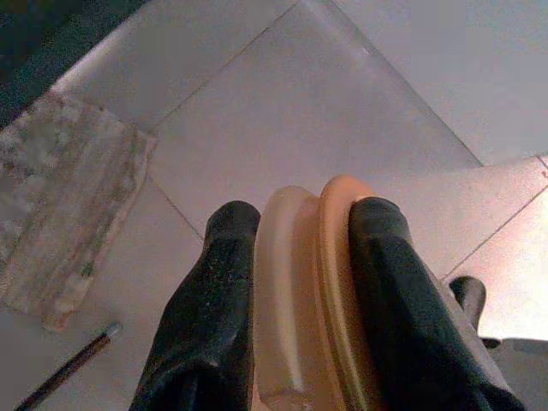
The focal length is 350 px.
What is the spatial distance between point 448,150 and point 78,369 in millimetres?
803

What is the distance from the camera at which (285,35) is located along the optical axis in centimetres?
68.2

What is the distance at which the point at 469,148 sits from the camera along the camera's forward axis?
0.640 m

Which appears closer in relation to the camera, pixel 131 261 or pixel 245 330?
pixel 245 330

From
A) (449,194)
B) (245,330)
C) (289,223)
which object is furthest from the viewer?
(449,194)

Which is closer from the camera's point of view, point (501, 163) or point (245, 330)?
point (245, 330)

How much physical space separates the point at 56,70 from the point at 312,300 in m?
0.795

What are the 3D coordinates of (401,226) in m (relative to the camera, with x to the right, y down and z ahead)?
(0.028, 0.005, 0.079)

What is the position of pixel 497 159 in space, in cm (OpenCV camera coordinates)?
(38.0, -7.6, 59.8)

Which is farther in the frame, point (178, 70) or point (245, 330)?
point (178, 70)

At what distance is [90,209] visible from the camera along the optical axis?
67.6 centimetres

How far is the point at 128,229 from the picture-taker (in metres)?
0.690

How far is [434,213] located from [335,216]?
0.617 metres

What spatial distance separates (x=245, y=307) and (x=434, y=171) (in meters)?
0.655

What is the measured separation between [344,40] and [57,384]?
84.7 centimetres

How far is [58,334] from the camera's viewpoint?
0.683 meters

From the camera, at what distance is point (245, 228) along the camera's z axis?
0.082 metres

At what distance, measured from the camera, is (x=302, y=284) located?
0.229ft

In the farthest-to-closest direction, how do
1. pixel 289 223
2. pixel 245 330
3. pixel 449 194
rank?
pixel 449 194
pixel 289 223
pixel 245 330

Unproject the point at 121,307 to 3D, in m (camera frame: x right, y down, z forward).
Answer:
(-0.305, 0.205, 0.686)

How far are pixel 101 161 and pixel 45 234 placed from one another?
6.92 inches

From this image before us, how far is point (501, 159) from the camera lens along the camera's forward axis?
0.589 metres

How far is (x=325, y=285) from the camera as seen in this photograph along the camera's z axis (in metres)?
0.067
